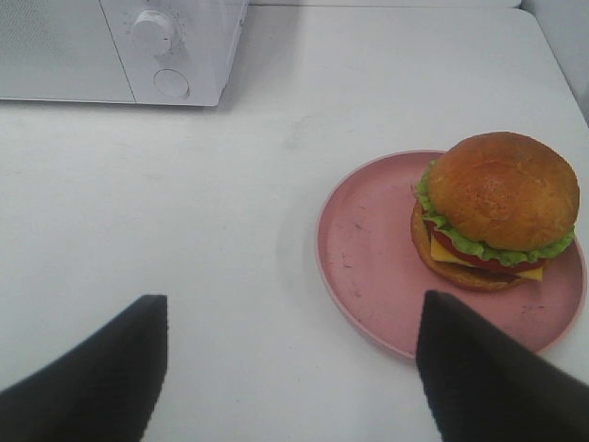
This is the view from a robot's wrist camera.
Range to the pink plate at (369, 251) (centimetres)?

37.9 centimetres

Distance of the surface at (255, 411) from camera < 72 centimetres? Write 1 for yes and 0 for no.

1

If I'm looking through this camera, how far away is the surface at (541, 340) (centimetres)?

32.1 centimetres

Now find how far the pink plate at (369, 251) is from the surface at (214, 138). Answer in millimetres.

214 millimetres

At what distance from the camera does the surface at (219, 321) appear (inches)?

14.3 inches

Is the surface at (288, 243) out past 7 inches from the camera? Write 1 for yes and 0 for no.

1

